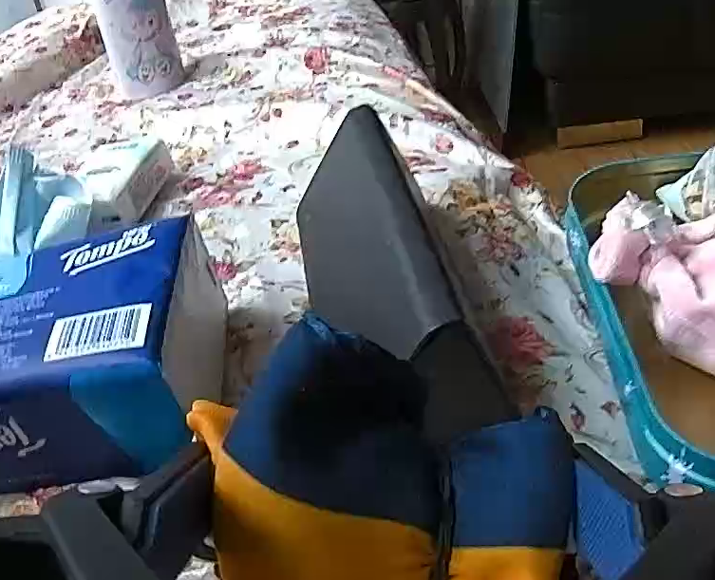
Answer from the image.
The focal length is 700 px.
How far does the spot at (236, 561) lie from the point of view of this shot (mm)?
111 mm.
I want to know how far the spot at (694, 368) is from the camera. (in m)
0.250 m.
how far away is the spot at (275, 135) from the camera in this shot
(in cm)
44.1 cm.
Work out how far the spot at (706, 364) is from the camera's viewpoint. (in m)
0.239 m.
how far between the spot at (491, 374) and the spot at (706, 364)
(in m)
0.097 m.
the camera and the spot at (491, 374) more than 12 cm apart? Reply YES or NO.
YES.
